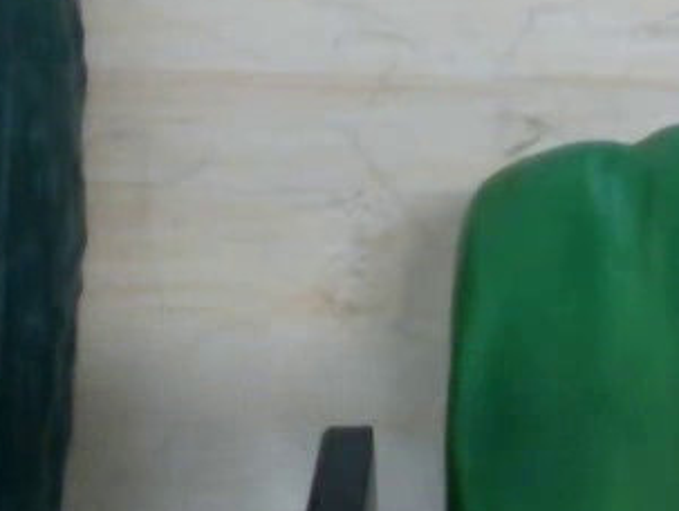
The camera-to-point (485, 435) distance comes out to nineteen centimetres.
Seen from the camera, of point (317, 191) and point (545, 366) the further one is point (317, 191).
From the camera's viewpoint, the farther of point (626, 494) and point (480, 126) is point (480, 126).
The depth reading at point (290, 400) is twenty-five centimetres.
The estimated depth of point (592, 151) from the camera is twenty centimetres.
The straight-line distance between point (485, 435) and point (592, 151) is five centimetres.
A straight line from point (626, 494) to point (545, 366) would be two centimetres long.
